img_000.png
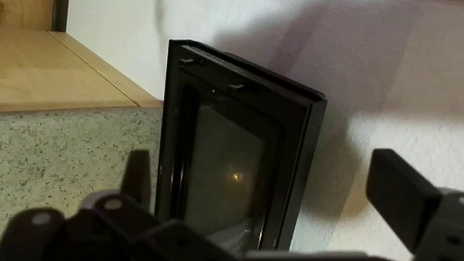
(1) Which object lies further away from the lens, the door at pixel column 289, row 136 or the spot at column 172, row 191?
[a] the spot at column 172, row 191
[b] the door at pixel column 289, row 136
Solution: [a] the spot at column 172, row 191
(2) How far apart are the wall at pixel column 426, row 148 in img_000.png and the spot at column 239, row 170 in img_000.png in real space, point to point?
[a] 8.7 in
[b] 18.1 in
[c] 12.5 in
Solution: [a] 8.7 in
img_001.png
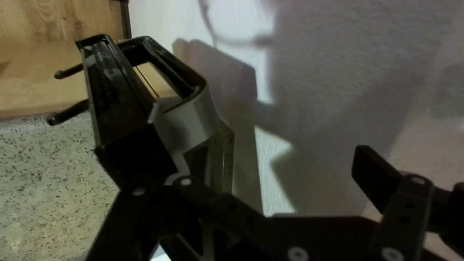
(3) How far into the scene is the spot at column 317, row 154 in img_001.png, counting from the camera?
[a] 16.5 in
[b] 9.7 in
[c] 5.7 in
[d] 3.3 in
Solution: [b] 9.7 in
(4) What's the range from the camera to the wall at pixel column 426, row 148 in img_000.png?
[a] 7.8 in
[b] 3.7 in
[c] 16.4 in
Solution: [c] 16.4 in
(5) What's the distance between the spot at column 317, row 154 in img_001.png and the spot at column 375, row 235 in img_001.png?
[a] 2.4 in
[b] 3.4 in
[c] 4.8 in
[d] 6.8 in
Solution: [d] 6.8 in
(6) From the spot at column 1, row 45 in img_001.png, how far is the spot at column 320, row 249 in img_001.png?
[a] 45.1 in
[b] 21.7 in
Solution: [a] 45.1 in
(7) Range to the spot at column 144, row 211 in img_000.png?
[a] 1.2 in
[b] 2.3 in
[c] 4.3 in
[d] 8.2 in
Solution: [c] 4.3 in
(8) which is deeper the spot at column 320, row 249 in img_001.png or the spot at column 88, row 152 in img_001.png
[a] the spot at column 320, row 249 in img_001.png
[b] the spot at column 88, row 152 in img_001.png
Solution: [b] the spot at column 88, row 152 in img_001.png
